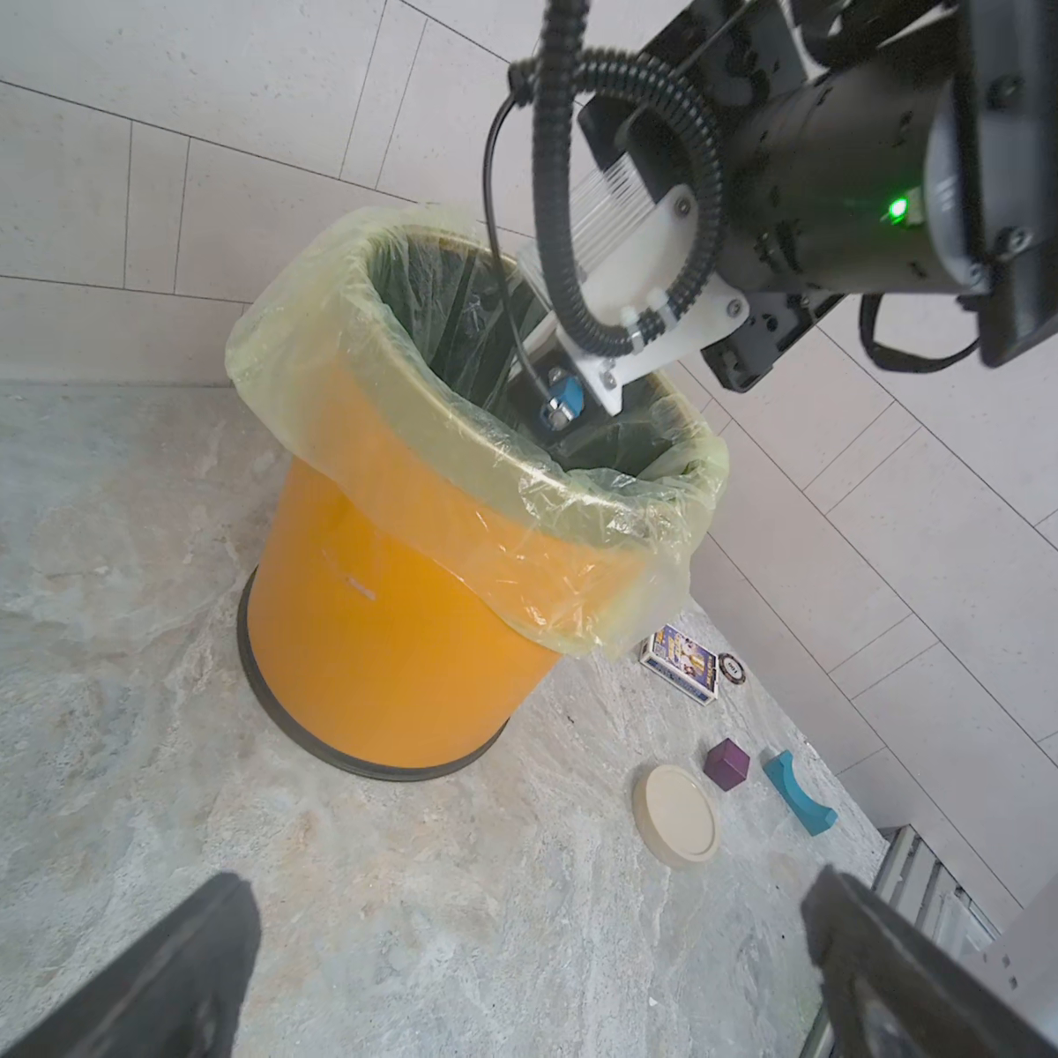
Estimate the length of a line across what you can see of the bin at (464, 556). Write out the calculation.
True size ≈ 24.6 cm
Opposite edges: (230, 338), (584, 653)
Apparent size = √((584 − 230)² + (653 − 338)²) = 474 px
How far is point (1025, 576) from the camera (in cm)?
58.5
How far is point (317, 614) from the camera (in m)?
0.34
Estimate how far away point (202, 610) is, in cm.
41.8
